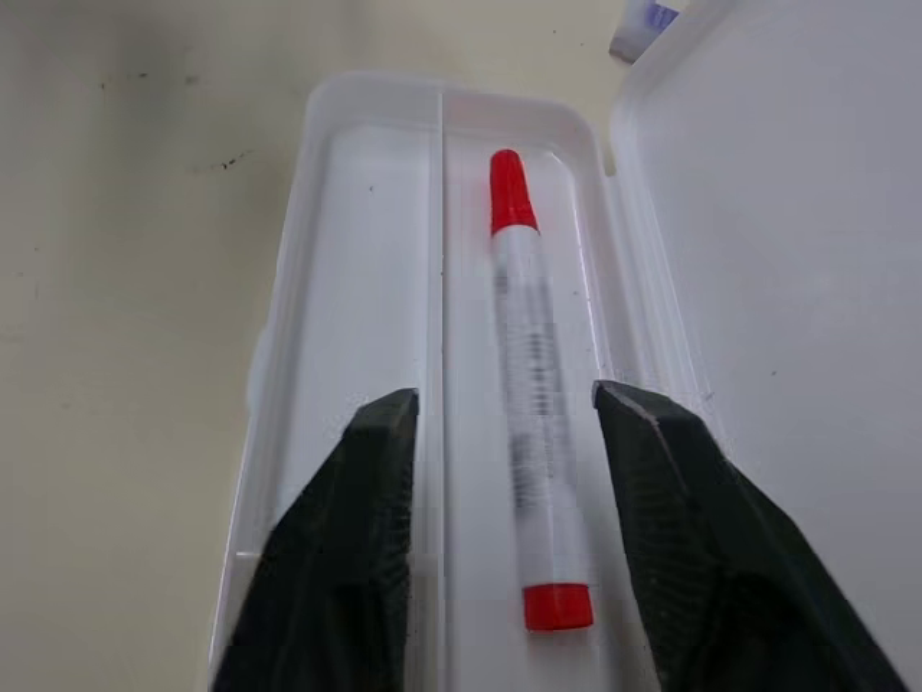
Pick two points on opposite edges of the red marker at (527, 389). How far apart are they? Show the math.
Physical size ≈ 1.4 cm
Edge pixels: (503, 392), (562, 387)
Size in pixels = sqrt((562 - 503)^2 + (392 - 387)^2) = 59 px
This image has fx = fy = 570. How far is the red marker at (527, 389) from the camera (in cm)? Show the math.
Distance = focal length * physical size / size in pixels = 570 * 1.4 / 59 = 13.5 cm
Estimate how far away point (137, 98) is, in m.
0.17
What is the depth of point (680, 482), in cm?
6.7
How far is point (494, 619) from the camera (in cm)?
11.2
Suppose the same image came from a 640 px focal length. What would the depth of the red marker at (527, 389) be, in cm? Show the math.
Distance = focal length * physical size / size in pixels = 640 * 1.4 / 59 = 15.2 cm
